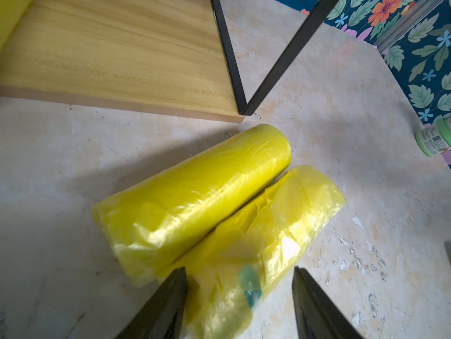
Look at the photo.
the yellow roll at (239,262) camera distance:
10 centimeters.
